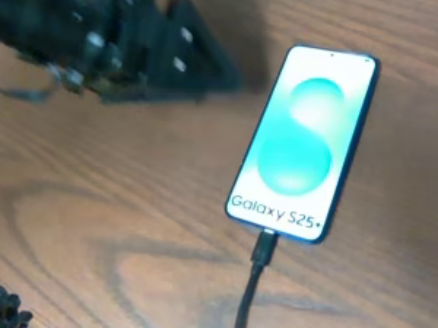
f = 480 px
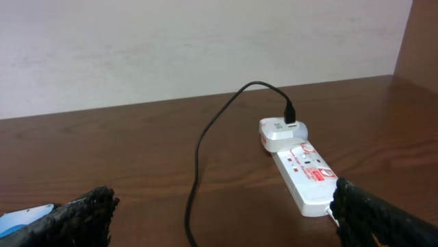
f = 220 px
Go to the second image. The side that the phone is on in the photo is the left.
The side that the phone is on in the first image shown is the right.
